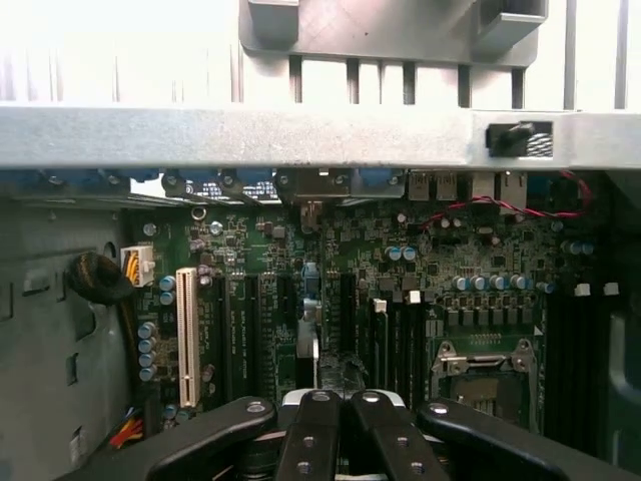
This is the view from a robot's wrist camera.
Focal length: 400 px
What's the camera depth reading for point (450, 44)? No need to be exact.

11 inches

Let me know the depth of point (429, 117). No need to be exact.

4 inches

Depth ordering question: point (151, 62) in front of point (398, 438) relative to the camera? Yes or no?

no

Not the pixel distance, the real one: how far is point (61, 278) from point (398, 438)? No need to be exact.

7 inches

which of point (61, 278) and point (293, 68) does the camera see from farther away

point (293, 68)

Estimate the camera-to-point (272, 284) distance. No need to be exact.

10 inches

